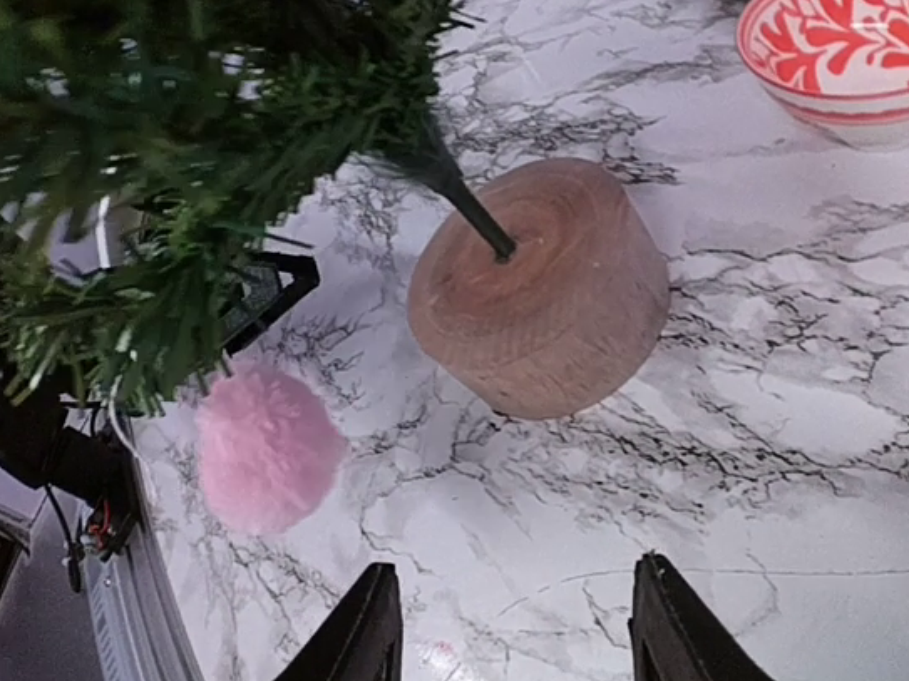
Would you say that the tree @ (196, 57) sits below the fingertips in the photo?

No

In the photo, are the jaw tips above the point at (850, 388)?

No

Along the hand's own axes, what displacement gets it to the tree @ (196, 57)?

Left 0.069 m, up 0.088 m and forward 0.056 m

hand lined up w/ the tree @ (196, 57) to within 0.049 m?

No

